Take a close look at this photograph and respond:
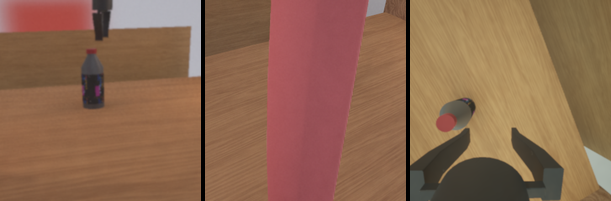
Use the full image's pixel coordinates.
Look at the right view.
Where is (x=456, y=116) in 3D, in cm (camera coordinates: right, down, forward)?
(-10.2, 3.0, 17.7)

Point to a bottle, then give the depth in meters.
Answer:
(457,112), 0.182 meters

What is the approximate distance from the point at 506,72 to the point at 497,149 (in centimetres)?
27.6

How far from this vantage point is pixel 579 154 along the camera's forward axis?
0.444 metres

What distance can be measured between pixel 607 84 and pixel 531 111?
312 mm

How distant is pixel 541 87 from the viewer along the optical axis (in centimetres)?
37.7

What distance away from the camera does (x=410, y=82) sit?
0.272 meters

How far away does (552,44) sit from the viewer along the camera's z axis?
0.566 meters

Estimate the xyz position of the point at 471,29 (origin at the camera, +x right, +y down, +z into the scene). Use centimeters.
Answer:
(-12.4, -22.5, 30.2)

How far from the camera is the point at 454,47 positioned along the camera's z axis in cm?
29.4

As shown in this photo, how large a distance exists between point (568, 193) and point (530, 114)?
1.264 feet

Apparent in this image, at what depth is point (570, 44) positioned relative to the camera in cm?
47.9

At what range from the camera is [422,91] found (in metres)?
0.282

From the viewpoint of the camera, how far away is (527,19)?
342 millimetres

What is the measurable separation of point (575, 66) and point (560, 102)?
9.13 inches
